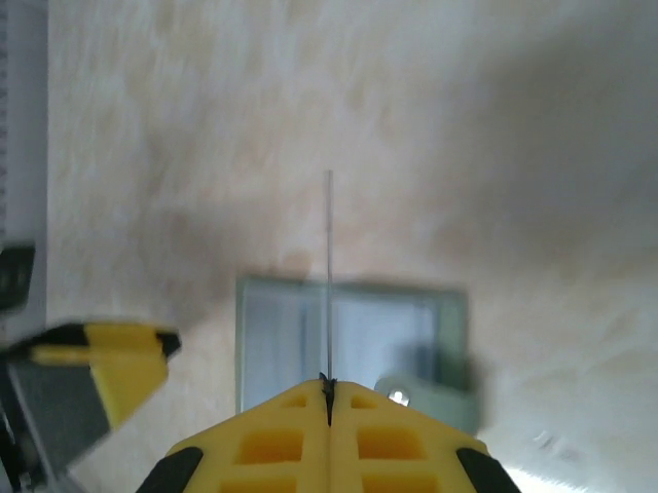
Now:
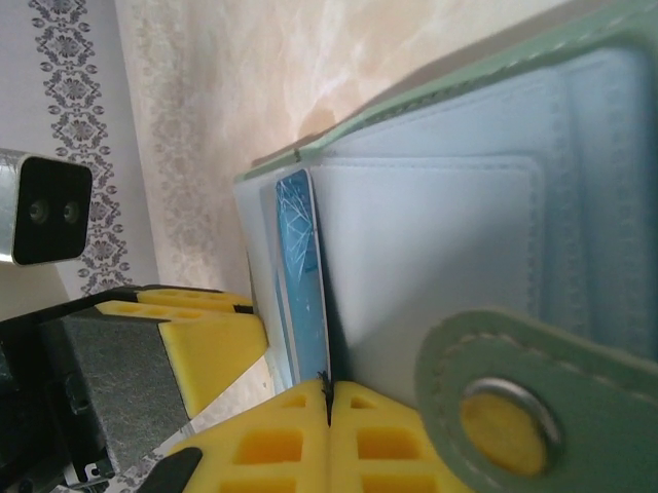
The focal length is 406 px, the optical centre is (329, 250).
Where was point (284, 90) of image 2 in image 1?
[276, 237]
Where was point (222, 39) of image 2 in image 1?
[223, 184]
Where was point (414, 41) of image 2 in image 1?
[355, 251]
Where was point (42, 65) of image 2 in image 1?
out of view
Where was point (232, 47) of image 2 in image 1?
[233, 194]
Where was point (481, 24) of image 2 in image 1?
[380, 257]
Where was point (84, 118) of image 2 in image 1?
out of view
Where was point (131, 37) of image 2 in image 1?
[75, 109]
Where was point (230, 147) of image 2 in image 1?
[215, 247]
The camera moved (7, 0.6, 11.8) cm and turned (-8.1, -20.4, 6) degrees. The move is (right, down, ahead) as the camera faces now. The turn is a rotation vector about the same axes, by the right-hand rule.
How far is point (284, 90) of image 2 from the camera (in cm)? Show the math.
Match in image 1: (276, 237)
Lens distortion: small
Without the rotation = (276, 237) rotated by (8.1, 20.4, -6) degrees = (418, 176)
Shift in x = 418 - 284 = 134 px
Pixels from centre = 418 - 329 = 89 px
Depth = (focal length × move right - pixels from centre × move ahead) / shift = (406 × 7 - 89 × 11.8) / 134 = (2842 - 1050.2) / 134 = 1791.8 / 134 = 13.4 cm
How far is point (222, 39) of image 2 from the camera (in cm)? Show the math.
Match in image 1: (223, 184)
Lens distortion: small
Without the rotation = (223, 184) rotated by (8.1, 20.4, -6) degrees = (360, 130)
Shift in x = 360 - 222 = 138 px
Pixels from centre = 360 - 329 = 31 px
Depth = (focal length × move right - pixels from centre × move ahead) / shift = (406 × 7 - 31 × 11.8) / 138 = (2842 - 365.8) / 138 = 2476.2 / 138 = 17.9 cm
